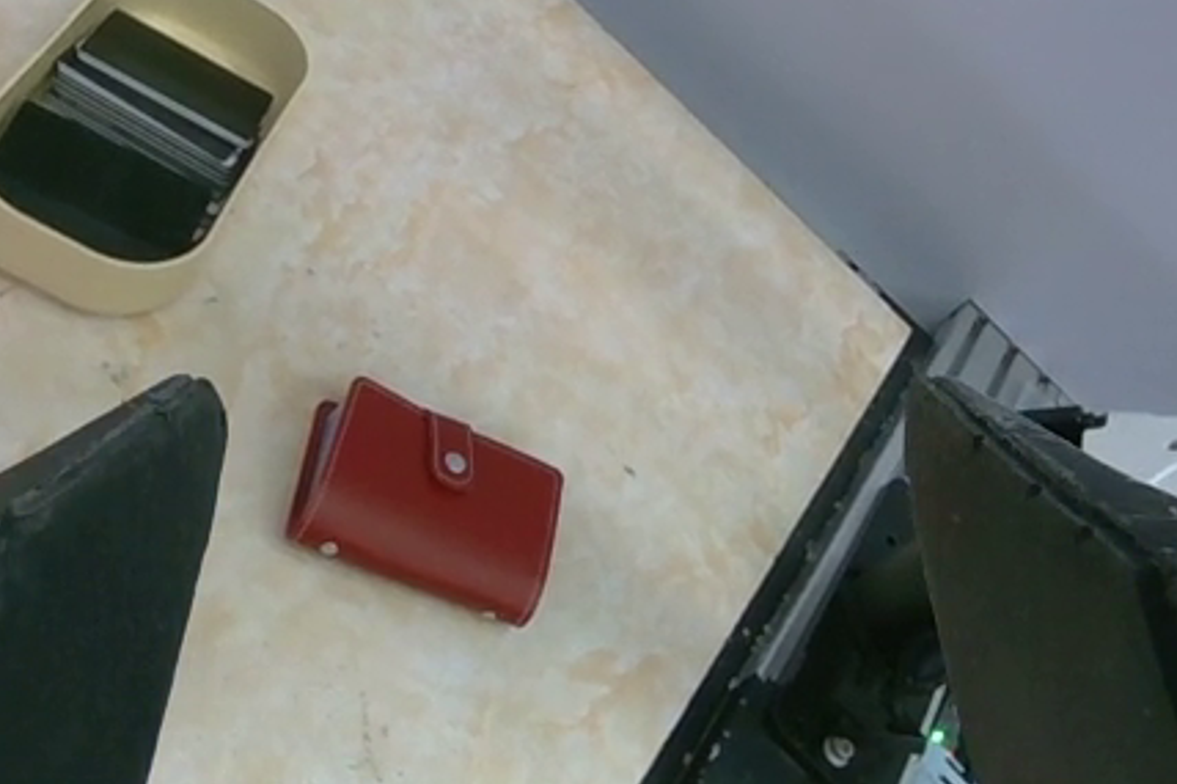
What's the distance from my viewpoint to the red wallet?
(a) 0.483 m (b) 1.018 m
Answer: a
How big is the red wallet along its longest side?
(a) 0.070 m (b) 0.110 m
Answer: b
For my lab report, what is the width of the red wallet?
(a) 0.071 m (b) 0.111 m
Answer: a
